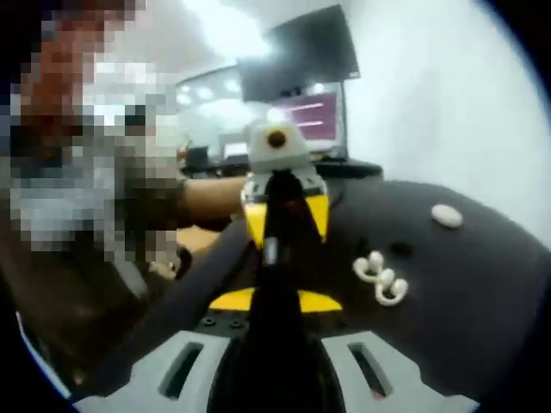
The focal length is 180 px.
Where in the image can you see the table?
(482, 284)

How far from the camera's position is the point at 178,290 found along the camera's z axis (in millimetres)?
133

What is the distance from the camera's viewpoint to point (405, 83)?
616 mm

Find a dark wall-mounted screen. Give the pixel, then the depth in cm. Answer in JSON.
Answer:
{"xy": [301, 53], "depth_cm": 54.3}

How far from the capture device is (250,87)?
0.809 m

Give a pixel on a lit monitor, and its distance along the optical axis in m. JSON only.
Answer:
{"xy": [308, 120], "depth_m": 0.708}

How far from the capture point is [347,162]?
4.436 ft

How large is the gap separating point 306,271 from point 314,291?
0.027 m

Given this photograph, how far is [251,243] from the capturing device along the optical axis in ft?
0.704

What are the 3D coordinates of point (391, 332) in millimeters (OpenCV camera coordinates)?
(74, 80, 79)

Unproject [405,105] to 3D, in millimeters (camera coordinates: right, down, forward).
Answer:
(713, -564, 694)

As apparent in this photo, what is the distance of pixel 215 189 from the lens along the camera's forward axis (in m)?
0.319

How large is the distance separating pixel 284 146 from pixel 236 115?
245.7cm

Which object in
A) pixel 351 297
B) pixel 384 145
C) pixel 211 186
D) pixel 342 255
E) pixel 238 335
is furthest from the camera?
pixel 384 145

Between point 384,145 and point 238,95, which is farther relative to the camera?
point 238,95

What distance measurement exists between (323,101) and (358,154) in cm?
124.0

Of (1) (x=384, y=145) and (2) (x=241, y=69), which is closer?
(2) (x=241, y=69)

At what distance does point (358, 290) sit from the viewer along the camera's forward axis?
125 millimetres

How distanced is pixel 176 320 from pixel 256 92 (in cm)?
98.6

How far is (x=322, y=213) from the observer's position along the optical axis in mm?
152
